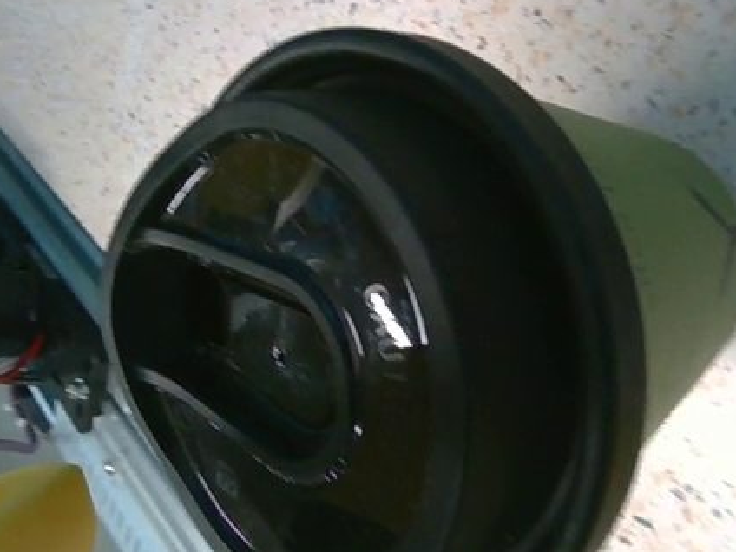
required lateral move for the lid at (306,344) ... left
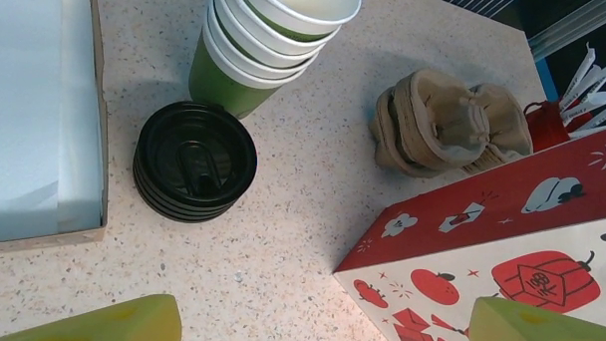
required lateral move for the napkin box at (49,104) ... left
